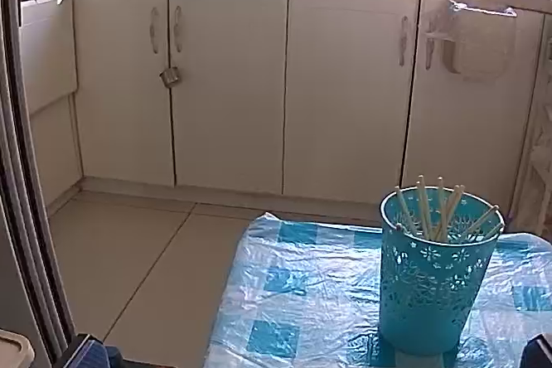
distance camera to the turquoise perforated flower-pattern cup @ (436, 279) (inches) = 19.5
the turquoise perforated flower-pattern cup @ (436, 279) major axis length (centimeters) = 19.4
